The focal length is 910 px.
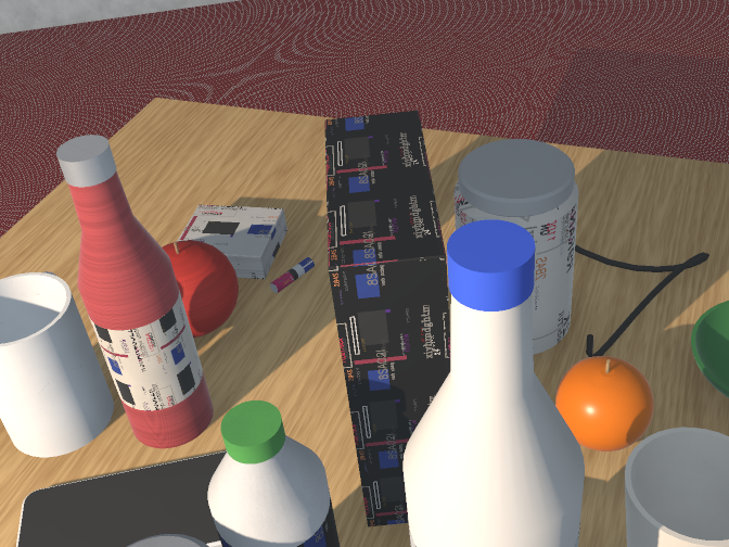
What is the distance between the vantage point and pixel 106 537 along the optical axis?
587 mm

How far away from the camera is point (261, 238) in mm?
795

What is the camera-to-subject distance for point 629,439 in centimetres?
58.3

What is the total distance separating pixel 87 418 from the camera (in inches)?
25.70

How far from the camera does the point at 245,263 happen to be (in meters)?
0.783

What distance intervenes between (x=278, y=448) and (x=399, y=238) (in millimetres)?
121

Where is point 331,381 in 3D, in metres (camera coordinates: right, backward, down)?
(-0.025, -0.687, 0.082)

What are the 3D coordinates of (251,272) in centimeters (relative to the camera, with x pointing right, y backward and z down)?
(-9.8, -78.9, 0.0)

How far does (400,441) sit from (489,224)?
24.3 cm

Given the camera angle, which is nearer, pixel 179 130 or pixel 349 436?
pixel 349 436

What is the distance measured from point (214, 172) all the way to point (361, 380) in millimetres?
492

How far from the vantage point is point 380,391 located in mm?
505

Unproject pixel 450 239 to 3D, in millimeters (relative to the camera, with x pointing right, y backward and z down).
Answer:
(30, -314, -12)

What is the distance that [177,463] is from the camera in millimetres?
629

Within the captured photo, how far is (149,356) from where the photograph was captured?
0.596 metres

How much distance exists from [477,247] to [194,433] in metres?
0.400

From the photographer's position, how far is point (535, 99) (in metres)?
2.796

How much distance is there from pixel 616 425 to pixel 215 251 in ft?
1.101

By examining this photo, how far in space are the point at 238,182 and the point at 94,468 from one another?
1.185ft
